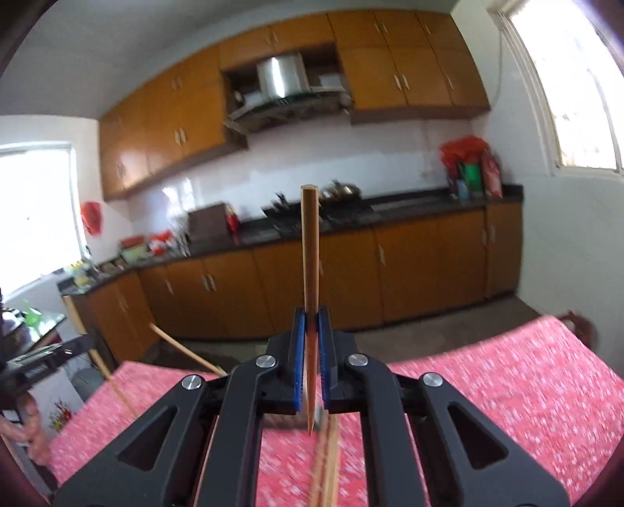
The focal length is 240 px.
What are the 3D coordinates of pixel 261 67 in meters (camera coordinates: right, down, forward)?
(-0.394, -1.455, 1.438)

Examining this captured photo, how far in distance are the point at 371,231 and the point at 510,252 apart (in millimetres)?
1111

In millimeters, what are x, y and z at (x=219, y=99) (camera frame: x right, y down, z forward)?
(-701, -1175, 1471)

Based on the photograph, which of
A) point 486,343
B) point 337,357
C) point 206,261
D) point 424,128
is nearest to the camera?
point 337,357

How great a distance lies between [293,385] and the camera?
70 millimetres

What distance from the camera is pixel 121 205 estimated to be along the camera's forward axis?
2.096 meters

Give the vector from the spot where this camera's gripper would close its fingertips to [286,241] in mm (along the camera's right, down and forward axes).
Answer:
(-154, -107, 1359)

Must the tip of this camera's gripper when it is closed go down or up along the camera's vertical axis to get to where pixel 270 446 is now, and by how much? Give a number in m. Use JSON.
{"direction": "down", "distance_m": 0.282}

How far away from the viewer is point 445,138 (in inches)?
67.21

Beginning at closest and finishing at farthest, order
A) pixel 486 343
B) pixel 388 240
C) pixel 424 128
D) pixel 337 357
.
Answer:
pixel 337 357
pixel 486 343
pixel 388 240
pixel 424 128

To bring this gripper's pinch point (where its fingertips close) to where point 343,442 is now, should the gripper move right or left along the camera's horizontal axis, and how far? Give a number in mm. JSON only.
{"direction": "right", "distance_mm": 49}

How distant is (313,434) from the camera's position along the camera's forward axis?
12.51 inches

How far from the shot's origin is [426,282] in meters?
1.463

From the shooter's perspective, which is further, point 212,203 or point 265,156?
point 212,203

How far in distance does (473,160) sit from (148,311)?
3.020 meters

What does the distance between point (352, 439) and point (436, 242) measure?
1.363 meters

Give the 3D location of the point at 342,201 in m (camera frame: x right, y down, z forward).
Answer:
(0.207, -0.350, 1.592)

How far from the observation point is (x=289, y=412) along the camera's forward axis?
0.214 ft

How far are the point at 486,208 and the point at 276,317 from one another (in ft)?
5.357

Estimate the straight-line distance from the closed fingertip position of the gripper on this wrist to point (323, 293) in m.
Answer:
1.445

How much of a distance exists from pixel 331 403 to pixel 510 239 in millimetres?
1898

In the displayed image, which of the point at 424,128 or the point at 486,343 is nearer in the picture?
the point at 486,343

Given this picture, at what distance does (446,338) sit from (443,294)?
31.6 cm

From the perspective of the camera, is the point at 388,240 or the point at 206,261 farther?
the point at 206,261

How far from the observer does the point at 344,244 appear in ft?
4.776

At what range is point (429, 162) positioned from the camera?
1.782m

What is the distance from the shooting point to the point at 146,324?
1.691 metres
